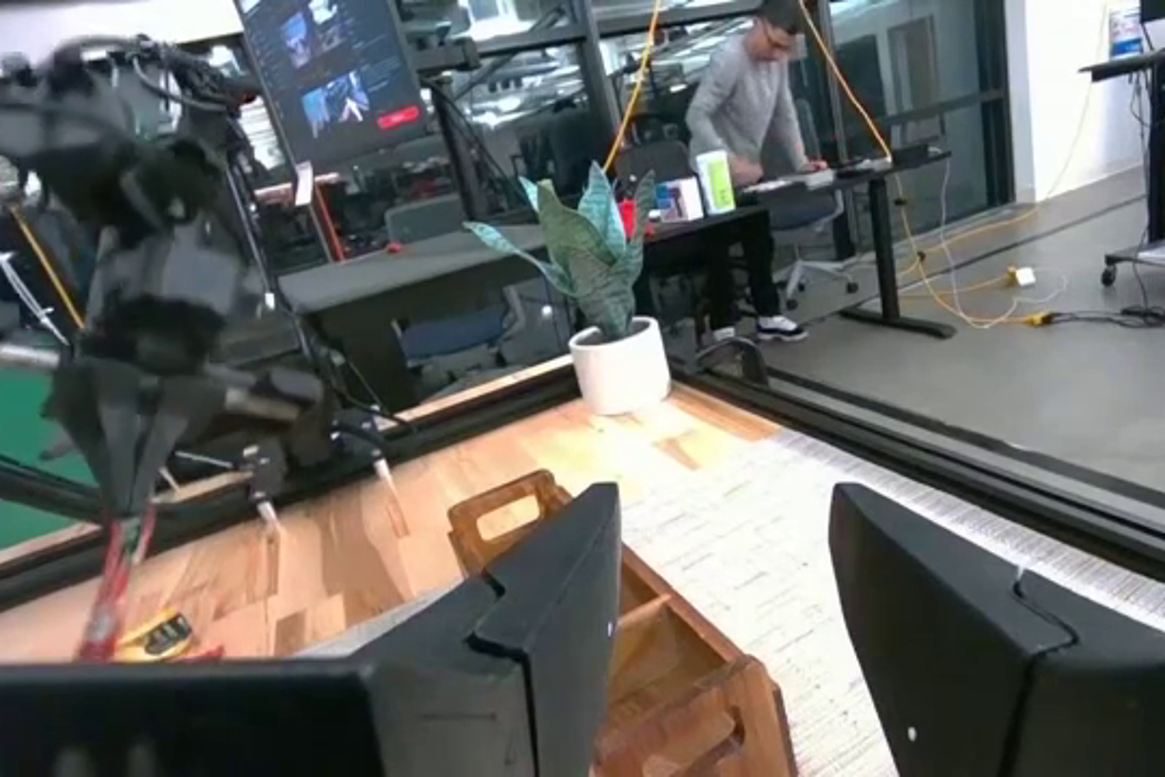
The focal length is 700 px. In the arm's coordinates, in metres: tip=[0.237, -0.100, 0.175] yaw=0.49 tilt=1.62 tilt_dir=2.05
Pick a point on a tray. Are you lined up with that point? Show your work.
Tray: pixel (700, 709)
Where the gripper would land, going straight down: below the image
Error right in the image ≈ -0.030 m
Error up in the image ≈ 0.100 m
Image right, in the arm's axes = (cos(yaw), sin(yaw)) = (cos(0.49), sin(0.49)) = (0.882, 0.471)
Image up, in the arm's axes = (-sin(yaw), cos(yaw)) = (-0.471, 0.882)
Move = error right * image right + error up * image up = -0.030 * (0.882, 0.471) + 0.100 * (-0.471, 0.882) = (-0.074, 0.074) m
New position = tip + move = (0.237, -0.100) + (-0.074, 0.074) = (0.163, -0.026) m
Distance to move = sqrt((-0.074)^2 + 0.074^2) = 0.105 m
Lined up (within 0.02 m)? 0.105 >= 0.02, so no
